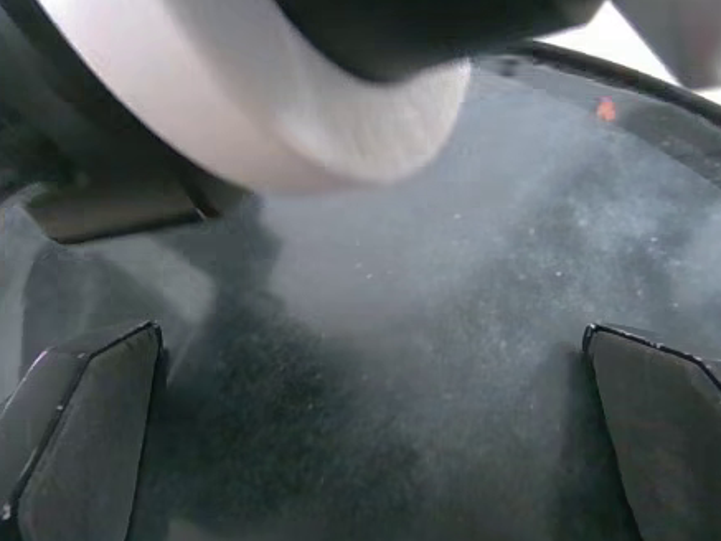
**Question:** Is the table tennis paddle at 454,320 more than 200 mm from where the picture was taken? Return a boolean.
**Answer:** False

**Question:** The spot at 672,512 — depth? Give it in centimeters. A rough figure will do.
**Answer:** ~8 cm.

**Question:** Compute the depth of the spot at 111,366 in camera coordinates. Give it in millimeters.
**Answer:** ~82 mm.

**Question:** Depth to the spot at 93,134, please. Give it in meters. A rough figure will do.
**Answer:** ~0.06 m.

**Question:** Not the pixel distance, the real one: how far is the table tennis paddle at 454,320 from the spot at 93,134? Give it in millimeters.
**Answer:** ~70 mm.

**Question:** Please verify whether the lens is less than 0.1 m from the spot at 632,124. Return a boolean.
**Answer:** False

